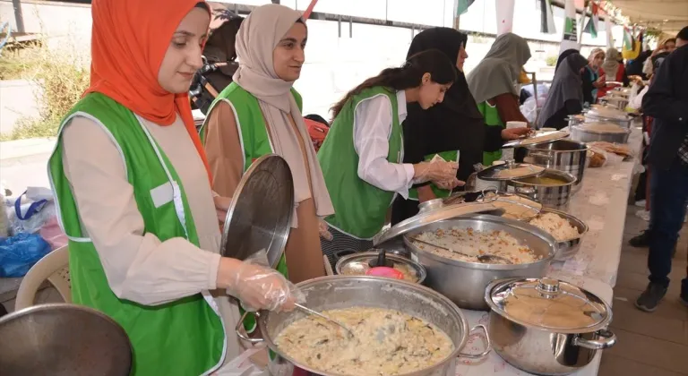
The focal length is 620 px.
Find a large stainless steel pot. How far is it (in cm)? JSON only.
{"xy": [479, 274], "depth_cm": 180.2}
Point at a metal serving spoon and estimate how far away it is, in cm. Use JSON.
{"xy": [479, 257], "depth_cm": 204.9}
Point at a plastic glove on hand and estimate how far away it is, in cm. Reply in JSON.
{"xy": [263, 286], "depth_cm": 143.4}
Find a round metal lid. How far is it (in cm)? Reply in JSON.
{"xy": [436, 216], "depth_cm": 190.3}
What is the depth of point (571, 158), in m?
3.11
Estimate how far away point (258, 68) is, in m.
2.35
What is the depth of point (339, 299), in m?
1.80
